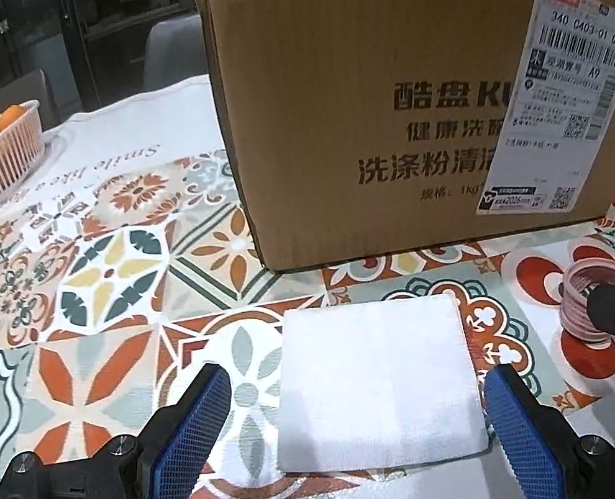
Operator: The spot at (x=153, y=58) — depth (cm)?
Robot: 55.9 cm
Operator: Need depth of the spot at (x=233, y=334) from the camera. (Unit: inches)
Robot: 7.0 in
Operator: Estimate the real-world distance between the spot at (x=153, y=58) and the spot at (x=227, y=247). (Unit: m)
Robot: 0.516 m
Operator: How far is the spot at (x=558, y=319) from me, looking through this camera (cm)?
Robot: 15.6 cm
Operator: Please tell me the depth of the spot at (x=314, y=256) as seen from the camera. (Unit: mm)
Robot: 196 mm
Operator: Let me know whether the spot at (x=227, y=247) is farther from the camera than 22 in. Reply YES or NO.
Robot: NO
